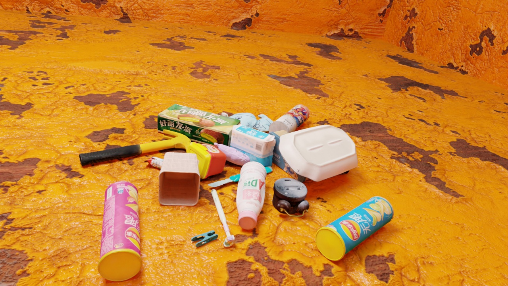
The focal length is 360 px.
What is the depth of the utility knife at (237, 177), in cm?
96.9
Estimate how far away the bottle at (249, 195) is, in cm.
86.1
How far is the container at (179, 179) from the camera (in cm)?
86.4
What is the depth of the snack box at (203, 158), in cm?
96.2
